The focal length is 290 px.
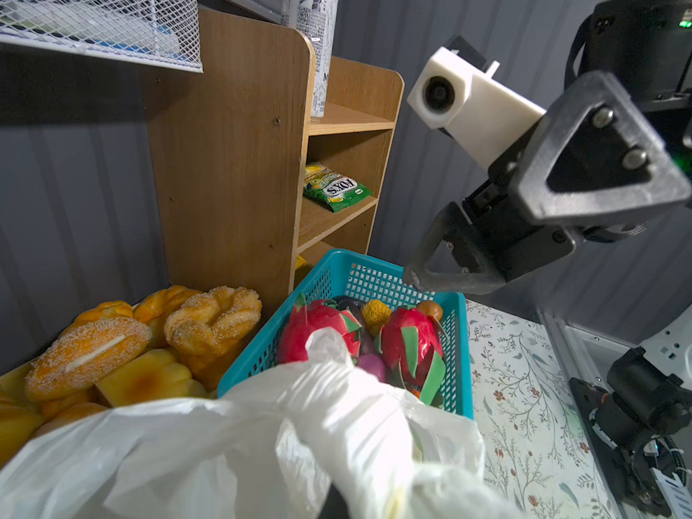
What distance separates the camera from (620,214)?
10.4cm

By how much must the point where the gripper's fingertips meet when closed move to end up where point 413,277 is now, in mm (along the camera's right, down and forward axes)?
(35, -41, 79)

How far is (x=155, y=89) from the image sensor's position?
40.4 centimetres

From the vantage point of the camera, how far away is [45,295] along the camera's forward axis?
38.6 centimetres

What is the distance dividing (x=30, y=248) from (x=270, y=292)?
268 millimetres

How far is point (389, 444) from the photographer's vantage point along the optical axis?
7.6 cm

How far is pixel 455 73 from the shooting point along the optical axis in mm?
160

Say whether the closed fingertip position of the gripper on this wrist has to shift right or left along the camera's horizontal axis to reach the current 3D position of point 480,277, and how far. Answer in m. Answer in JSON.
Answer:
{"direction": "right", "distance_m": 0.085}

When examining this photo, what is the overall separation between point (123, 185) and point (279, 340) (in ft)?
0.99

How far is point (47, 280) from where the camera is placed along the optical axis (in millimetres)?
383

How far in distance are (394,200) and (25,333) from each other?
2.146 ft

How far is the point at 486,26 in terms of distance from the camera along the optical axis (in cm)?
53.3

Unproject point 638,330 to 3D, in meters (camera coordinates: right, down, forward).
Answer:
(0.707, 0.160, 0.650)

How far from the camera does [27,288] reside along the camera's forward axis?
36.6 centimetres

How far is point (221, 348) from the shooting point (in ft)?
1.22

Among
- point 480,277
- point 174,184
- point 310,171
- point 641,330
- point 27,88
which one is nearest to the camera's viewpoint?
point 480,277

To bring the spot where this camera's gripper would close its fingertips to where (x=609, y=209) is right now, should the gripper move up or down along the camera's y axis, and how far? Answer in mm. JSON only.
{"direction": "up", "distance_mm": 69}

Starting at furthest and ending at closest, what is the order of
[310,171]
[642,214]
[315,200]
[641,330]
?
[641,330] > [310,171] > [315,200] > [642,214]

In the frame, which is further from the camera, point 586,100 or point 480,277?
point 480,277

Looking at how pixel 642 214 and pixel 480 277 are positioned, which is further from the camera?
pixel 480 277

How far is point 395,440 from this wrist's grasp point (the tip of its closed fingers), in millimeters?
17

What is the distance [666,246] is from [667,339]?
0.35 metres

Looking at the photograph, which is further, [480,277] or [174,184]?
[174,184]

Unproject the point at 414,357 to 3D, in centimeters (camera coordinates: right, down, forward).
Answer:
(9.1, 11.9, 37.5)

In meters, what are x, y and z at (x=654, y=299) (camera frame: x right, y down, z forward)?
(0.707, 0.086, 0.614)

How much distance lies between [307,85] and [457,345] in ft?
1.20

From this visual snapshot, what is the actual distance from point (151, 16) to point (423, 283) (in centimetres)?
32.1
